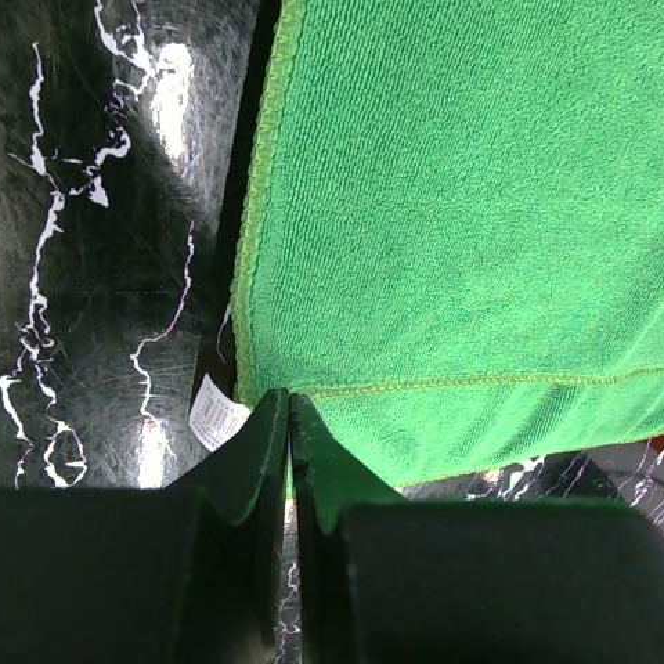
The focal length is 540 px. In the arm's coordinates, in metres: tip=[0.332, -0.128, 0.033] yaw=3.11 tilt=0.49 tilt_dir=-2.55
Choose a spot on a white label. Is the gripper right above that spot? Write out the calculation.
White label: at (217, 418)
Spot straight below the gripper: (269, 376)
Offset right in the picture ≈ -0.017 m
Offset up in the picture ≈ -0.011 m
Picture right, in the arm's axes = (cos(yaw), sin(yaw)) = (cos(3.11), sin(3.11)) = (-1.000, 0.032)
Picture up, in the arm's axes = (-sin(yaw), cos(yaw)) = (-0.032, -1.000)
Move = offset right × picture right + offset up × picture up = -0.017 × (-1.000, 0.032) + (-0.011) × (-0.032, -1.000) = (0.017, 0.010) m
New position = tip + move = (0.332, -0.128) + (0.017, 0.010) = (0.349, -0.118) m
Distance to move = √(0.017² + 0.010²) = 0.01972 m
Lined up (within 0.02 m)? 0.01972 < 0.02, so yes
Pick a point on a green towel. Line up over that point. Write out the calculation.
Green towel: at (489, 248)
Spot straight below the gripper: (269, 376)
Offset right in the picture ≈ 0.073 m
Offset up in the picture ≈ 0.030 m
Picture right, in the arm's axes = (cos(yaw), sin(yaw)) = (cos(3.11), sin(3.11)) = (-1.000, 0.032)
Picture up, in the arm's axes = (-sin(yaw), cos(yaw)) = (-0.032, -1.000)
Move = offset right × picture right + offset up × picture up = 0.073 × (-1.000, 0.032) + 0.030 × (-0.032, -1.000) = (-0.074, -0.028) m
New position = tip + move = (0.332, -0.128) + (-0.074, -0.028) = (0.258, -0.156) m
Distance to move = √((-0.074)² + (-0.028)²) = 0.079 m
Lined up already (within 0.02 m)? 0.079 ≥ 0.02, so no
